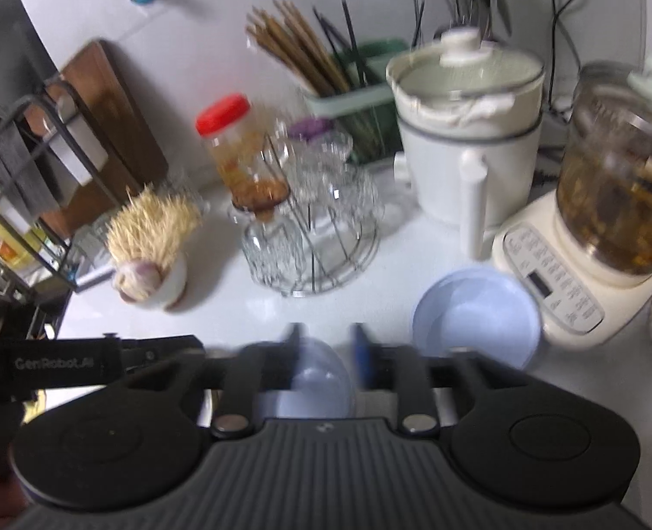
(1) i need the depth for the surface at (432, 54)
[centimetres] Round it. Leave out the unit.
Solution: 30
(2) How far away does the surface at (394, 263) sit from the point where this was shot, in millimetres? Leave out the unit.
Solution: 370
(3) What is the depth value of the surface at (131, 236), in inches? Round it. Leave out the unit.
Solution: 16
